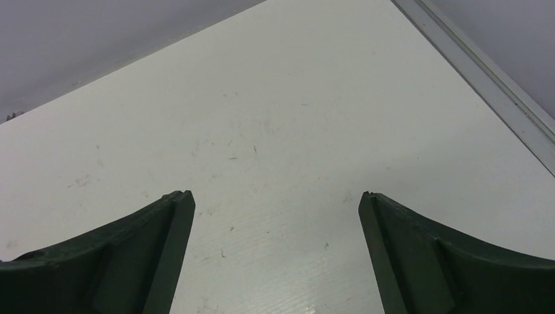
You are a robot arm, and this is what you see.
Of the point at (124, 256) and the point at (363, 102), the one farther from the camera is the point at (363, 102).
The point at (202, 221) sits 36 cm from the camera.
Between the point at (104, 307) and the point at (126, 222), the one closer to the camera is the point at (104, 307).
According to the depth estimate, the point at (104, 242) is 8 cm from the camera.
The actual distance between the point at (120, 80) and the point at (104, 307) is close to 54 cm.
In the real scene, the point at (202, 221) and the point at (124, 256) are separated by 28 cm, point to point.
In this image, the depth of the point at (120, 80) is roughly 54 cm.
